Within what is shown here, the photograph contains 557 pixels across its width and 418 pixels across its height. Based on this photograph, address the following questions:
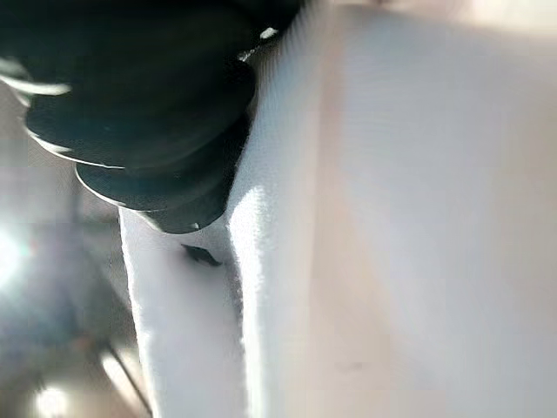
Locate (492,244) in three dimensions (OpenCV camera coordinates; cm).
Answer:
(5.7, 0.6, 6.9)

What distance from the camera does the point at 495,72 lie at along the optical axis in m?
0.068

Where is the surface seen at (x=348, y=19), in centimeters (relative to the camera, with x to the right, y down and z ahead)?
(1.8, -4.4, 6.0)

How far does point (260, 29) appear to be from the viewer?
58 millimetres

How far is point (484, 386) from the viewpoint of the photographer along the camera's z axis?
6.8cm

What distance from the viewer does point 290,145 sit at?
6.7 centimetres

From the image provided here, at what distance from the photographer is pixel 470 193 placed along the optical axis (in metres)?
0.073

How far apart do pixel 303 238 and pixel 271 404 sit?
5.2 cm

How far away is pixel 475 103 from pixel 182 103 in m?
0.074

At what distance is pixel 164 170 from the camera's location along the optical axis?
0.063 meters

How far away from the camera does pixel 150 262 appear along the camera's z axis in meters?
0.087

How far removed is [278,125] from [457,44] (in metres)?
0.050

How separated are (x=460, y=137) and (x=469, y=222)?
23mm

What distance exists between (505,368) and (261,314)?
0.061m

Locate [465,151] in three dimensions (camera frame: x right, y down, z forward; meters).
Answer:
(0.054, -0.019, 0.074)

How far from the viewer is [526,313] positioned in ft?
0.201

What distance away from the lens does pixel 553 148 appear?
68 millimetres
